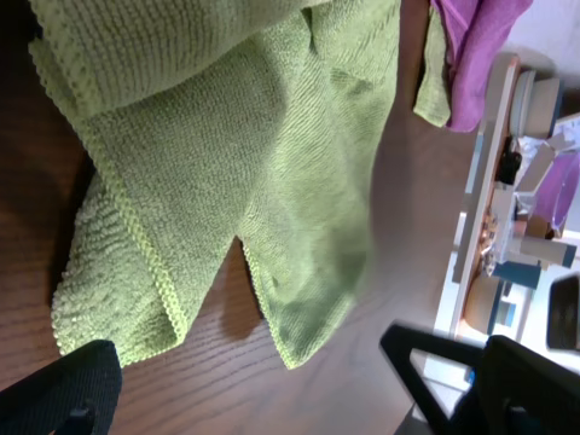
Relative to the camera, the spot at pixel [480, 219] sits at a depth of 103.3 cm.
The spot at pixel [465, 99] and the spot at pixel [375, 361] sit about 31.9 cm from each other.
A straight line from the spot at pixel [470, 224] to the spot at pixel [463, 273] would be 13.4 cm long.
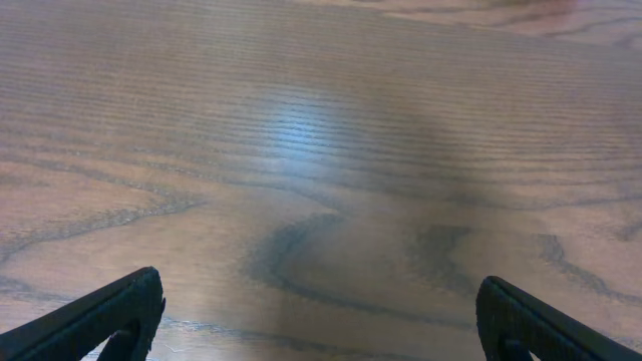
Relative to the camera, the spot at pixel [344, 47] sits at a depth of 24.9 cm.
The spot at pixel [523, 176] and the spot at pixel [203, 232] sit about 20.5 cm from each other.
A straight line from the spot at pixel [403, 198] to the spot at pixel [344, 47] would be 12.7 cm long.
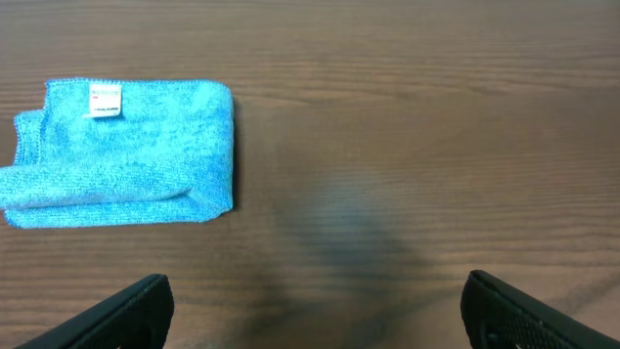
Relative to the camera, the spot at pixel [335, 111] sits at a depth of 29.7 cm.
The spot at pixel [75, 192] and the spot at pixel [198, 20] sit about 28.1 cm from each other.
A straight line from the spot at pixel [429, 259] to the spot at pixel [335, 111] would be 15.4 cm long.
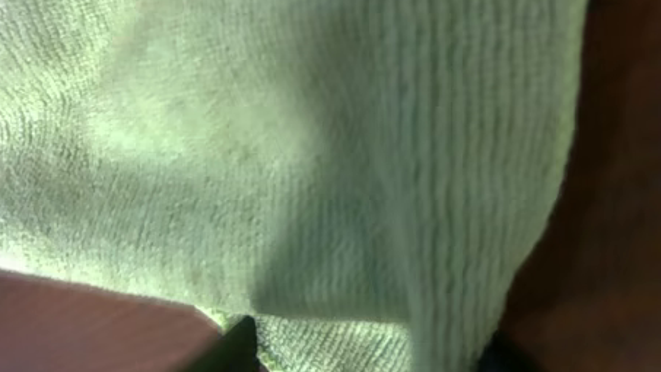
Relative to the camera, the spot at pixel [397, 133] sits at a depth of 8.0 cm.
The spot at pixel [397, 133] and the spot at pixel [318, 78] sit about 1.9 cm from each other.
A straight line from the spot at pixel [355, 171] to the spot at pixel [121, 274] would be 7.7 cm long.
